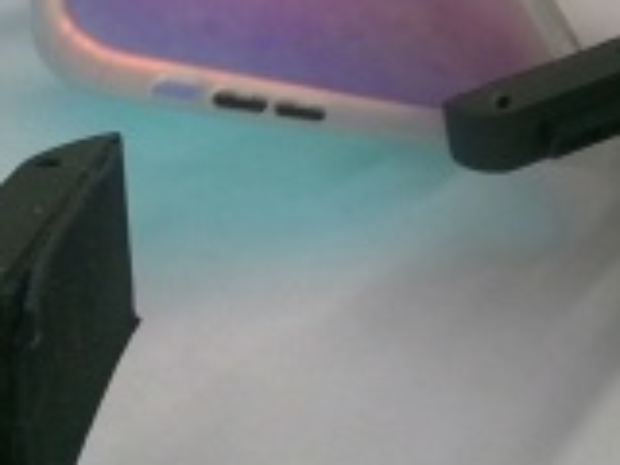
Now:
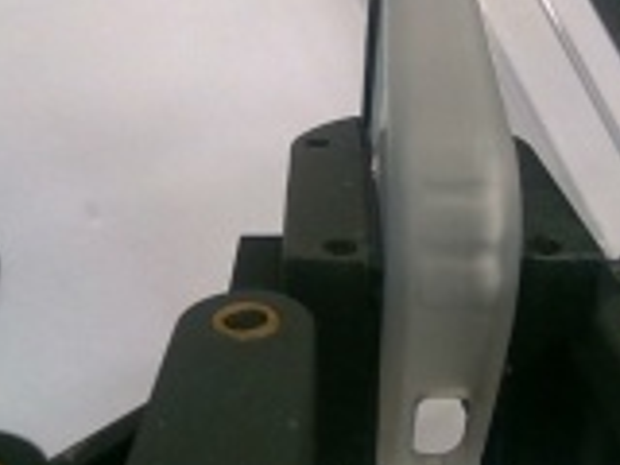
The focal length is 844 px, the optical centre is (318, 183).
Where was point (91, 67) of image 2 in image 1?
out of view
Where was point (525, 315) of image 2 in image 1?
on the gripper
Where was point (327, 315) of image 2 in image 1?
on the gripper
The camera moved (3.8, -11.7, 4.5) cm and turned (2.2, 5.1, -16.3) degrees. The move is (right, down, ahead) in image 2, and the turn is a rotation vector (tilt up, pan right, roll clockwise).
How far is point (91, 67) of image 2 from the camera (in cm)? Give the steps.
Same point in image 1: out of view, so can't triangulate
Estimated depth ≈ 25.7 cm
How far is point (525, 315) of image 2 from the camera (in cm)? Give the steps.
Same point in image 1: it moves with the camera, so can't triangulate
Estimated depth ≈ 8.1 cm
